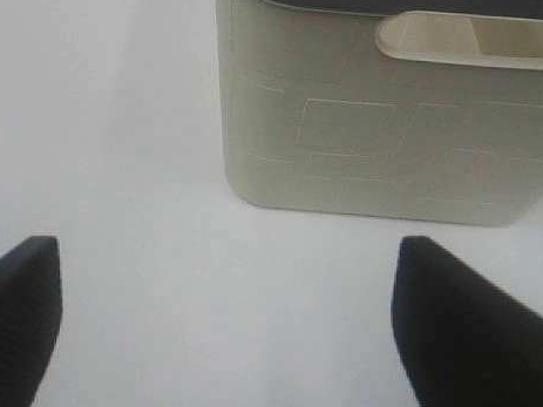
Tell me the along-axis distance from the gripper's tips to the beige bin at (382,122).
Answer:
The beige bin at (382,122) is 0.189 m ahead.
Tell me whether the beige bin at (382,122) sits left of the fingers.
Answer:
Nope.
